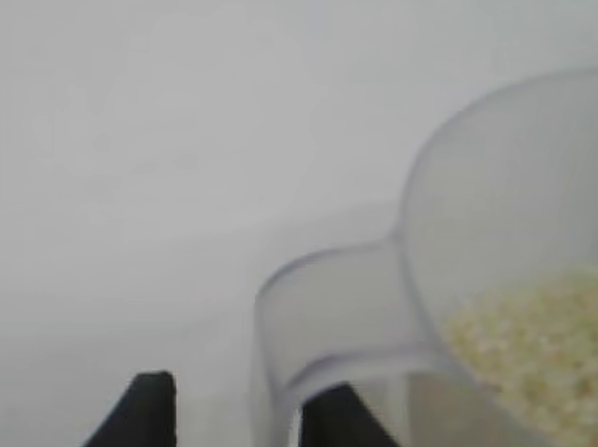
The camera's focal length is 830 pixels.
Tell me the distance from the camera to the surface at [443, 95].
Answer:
Roughly 24.6cm.
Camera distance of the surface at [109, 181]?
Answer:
About 22.0cm from the camera.
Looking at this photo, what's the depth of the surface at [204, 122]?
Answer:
About 23.8cm from the camera.
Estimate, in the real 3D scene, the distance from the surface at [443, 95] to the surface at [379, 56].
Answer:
It comes to 2.6cm.
